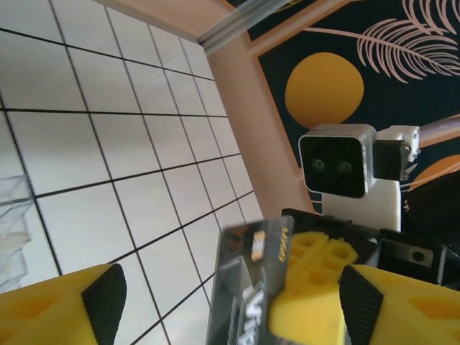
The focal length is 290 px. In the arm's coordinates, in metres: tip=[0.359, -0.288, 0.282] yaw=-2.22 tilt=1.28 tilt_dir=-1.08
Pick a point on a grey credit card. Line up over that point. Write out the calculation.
Grey credit card: pixel (241, 287)
Spot straight below the gripper: (218, 280)
Gap right in the image: about 0.016 m
Gap up in the image: about 0.001 m
Image right, in the arm's axes = (cos(yaw), sin(yaw)) = (cos(-2.22), sin(-2.22)) = (-0.605, -0.797)
Image up, in the arm's axes = (-sin(yaw), cos(yaw)) = (0.797, -0.605)
Move = gap right * image right + gap up * image up = 0.016 * (-0.605, -0.797) + 0.001 * (0.797, -0.605) = (-0.009, -0.013) m
Target = tip + move = (0.359, -0.288) + (-0.009, -0.013) = (0.350, -0.301) m
Length of the move = sqrt((-0.009)^2 + (-0.013)^2) = 0.016 m
Lined up before moving (within 0.02 m)? 0.016 < 0.02, so yes
